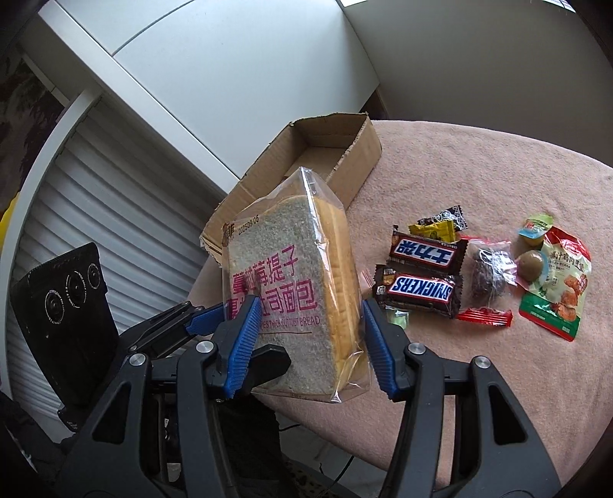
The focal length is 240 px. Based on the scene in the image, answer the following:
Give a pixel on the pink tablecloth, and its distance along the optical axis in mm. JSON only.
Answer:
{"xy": [479, 161], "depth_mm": 221}

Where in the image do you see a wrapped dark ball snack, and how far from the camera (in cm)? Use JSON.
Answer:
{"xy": [489, 272], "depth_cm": 14.7}

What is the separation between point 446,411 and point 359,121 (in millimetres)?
346

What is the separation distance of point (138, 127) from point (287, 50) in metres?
0.36

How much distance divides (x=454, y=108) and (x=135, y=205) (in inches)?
37.33

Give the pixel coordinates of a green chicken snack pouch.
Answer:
(559,291)

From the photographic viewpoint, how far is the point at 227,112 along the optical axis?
1.221 feet

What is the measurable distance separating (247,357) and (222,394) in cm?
2.5

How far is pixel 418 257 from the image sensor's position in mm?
198

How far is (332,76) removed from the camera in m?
0.52

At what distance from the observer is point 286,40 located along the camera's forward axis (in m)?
0.39

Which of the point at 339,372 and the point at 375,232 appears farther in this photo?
the point at 375,232

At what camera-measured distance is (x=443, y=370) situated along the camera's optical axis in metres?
0.06

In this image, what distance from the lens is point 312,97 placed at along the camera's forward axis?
19.72 inches

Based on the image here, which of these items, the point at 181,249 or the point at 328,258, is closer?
the point at 328,258

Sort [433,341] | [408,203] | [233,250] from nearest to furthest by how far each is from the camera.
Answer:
[233,250], [433,341], [408,203]

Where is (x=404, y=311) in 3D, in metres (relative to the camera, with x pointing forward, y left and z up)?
(0.188, -0.085, -0.061)

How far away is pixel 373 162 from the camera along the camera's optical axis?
11.68 inches

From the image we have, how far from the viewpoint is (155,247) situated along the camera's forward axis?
461 mm

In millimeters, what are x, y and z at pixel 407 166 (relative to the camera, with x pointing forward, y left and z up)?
(274, -129, 97)
